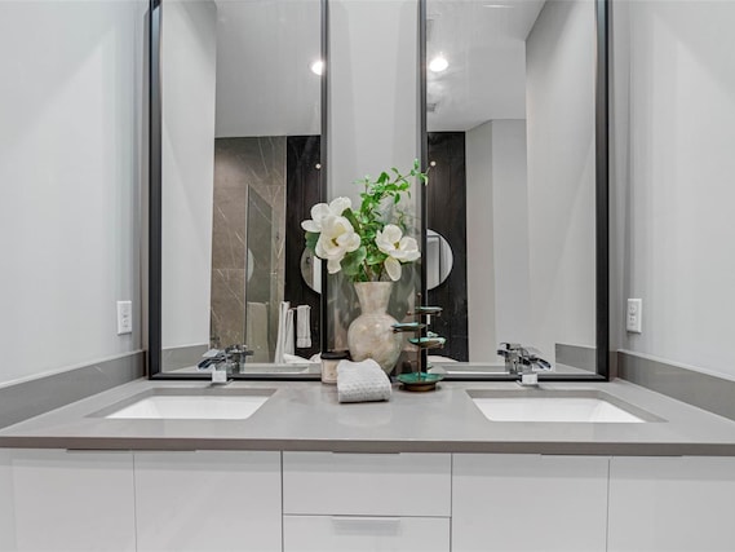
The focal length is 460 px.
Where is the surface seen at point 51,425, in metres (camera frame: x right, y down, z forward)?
(-0.69, 0.33, 1.01)

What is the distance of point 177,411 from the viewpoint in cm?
138

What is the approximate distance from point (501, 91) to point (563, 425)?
103 cm

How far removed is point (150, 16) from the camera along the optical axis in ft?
5.10

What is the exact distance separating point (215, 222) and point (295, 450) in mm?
888

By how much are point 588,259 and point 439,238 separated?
48 centimetres

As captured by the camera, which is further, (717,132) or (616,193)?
(616,193)

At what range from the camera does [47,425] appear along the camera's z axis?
39.7 inches

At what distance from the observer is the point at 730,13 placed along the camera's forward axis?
3.38 ft

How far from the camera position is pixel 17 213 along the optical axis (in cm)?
103

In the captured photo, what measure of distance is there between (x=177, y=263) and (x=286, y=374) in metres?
0.52

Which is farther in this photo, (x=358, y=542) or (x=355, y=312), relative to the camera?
(x=355, y=312)

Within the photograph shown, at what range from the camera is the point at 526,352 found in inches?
56.6

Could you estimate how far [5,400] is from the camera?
0.98 metres

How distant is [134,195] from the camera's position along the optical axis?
1.51m

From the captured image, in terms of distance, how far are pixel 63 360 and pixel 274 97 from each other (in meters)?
1.00

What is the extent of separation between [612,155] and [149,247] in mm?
1535

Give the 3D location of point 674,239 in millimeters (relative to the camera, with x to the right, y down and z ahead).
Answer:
(803, -94, 1203)

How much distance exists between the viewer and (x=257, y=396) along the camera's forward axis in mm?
1385

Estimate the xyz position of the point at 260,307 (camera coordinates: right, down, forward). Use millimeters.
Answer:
(-352, 102, 1516)
